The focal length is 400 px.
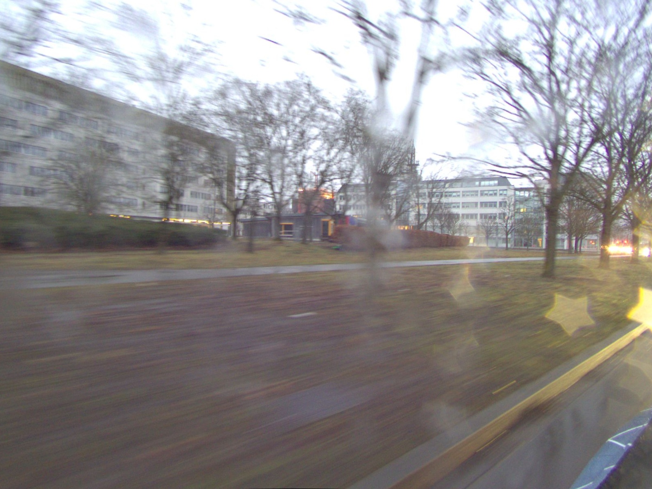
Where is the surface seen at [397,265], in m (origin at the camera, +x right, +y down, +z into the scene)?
(3.04, 0.85, 17.69)

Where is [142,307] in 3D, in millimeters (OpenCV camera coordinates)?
(-3115, 1017, 6642)

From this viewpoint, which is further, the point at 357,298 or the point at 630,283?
the point at 630,283

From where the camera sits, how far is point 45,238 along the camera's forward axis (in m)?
19.8

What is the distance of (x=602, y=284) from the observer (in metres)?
13.3

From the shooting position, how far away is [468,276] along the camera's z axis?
1443 centimetres

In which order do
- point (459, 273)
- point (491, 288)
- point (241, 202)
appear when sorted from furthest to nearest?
point (241, 202)
point (459, 273)
point (491, 288)

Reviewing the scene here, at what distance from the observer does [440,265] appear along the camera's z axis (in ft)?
60.3

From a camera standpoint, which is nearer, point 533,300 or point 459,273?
point 533,300

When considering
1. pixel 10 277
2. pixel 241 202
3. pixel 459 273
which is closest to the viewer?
pixel 10 277

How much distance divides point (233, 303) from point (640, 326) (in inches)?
270

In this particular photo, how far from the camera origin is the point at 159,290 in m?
8.18

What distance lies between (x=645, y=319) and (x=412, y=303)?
403 cm

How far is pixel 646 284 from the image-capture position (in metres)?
13.8

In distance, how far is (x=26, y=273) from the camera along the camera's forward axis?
10324mm

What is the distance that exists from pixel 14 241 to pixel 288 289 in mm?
16973

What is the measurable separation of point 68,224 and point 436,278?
761 inches

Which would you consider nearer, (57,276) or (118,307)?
(118,307)

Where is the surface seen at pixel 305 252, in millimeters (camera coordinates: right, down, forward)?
(-1413, 478, 26951)

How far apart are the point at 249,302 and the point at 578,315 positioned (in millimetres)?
5982

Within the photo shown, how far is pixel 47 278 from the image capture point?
9195 mm

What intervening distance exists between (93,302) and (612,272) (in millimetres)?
20420

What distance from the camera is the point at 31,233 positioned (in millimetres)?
19170
